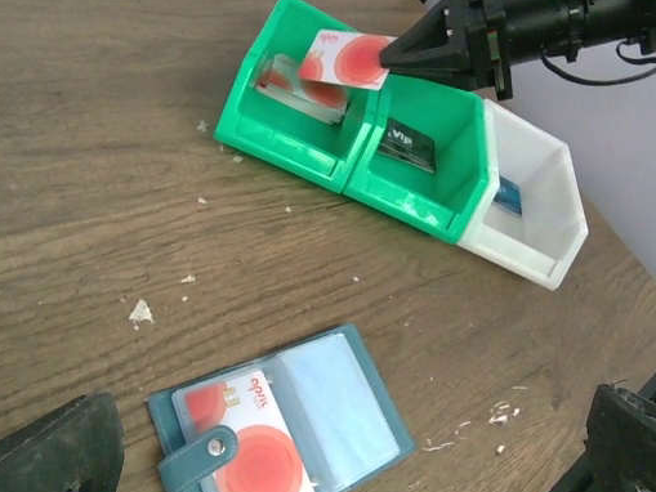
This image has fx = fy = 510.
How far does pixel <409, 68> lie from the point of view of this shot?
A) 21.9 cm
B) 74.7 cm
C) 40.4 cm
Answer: C
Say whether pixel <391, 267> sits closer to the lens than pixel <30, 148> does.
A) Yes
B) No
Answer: B
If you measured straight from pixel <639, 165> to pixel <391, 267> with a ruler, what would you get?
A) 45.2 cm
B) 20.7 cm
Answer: A
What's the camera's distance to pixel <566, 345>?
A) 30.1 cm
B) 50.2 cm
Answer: B
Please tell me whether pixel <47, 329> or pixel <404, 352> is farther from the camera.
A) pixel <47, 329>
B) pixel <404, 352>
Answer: B
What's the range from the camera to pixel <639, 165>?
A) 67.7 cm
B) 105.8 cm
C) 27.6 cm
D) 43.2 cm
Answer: A
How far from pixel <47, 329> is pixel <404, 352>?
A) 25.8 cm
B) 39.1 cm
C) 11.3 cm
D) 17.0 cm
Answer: A
